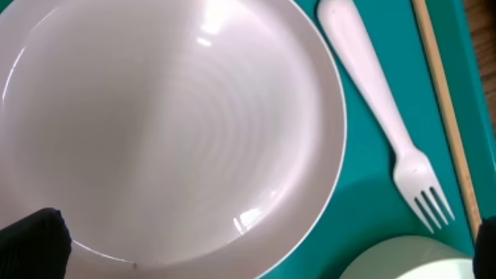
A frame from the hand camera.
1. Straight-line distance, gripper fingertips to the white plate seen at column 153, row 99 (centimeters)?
14.4
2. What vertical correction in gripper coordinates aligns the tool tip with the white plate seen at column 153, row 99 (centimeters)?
down by 3.5
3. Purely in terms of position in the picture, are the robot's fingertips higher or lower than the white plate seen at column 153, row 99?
lower
